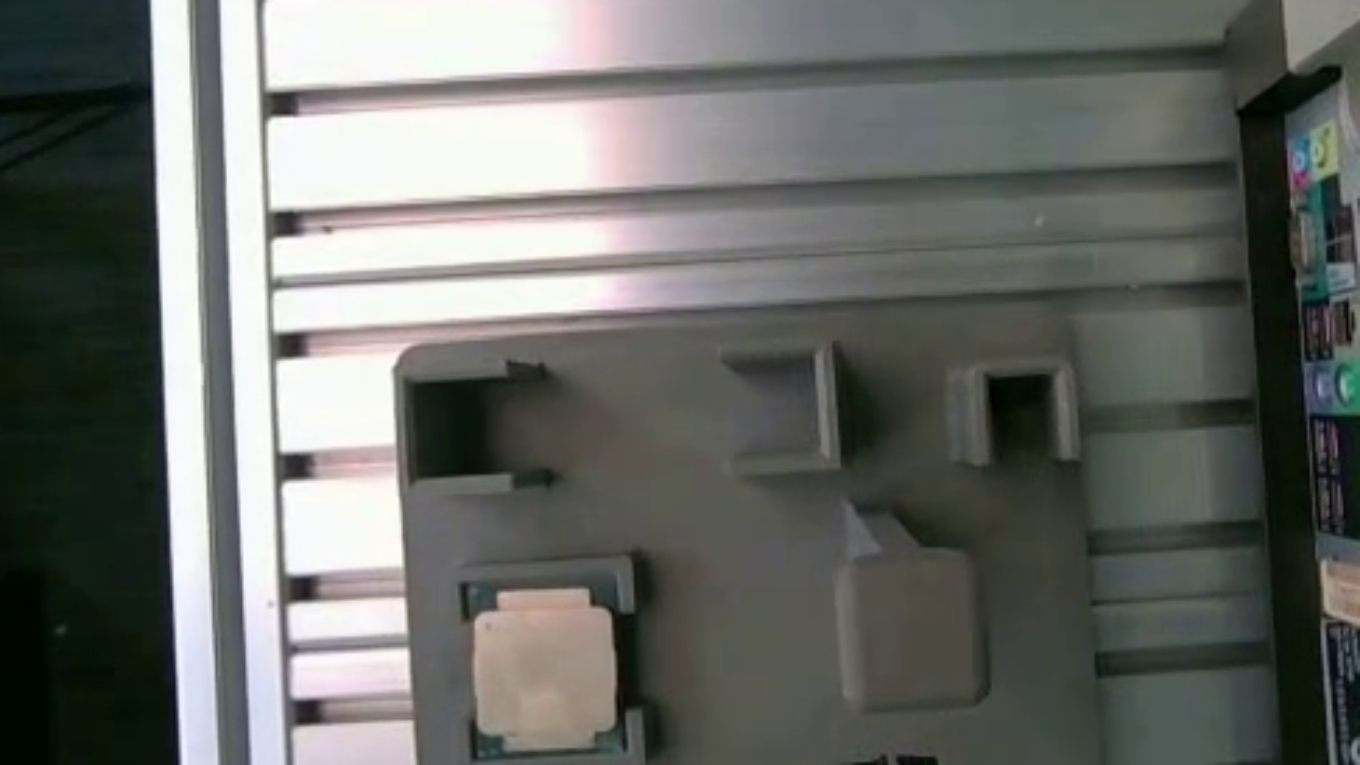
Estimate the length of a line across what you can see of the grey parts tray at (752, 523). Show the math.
Actual size ≈ 21.7 cm
Opposite edges: (413, 651), (1087, 604)
Size in the image = √((1087 - 413)² + (651 - 604)²) = 676 px
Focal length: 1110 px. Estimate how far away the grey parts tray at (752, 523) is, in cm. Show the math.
Distance from the camera = focal length × actual size / size in the image = 1110 × 21.7 / 676 = 35.6 cm
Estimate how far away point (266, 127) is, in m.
0.366
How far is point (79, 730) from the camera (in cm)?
117.3
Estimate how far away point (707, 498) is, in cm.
35.5
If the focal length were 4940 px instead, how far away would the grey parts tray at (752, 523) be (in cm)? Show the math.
Distance from the camera = focal length × actual size / size in the image = 4940 × 21.7 / 676 = 158.6 cm
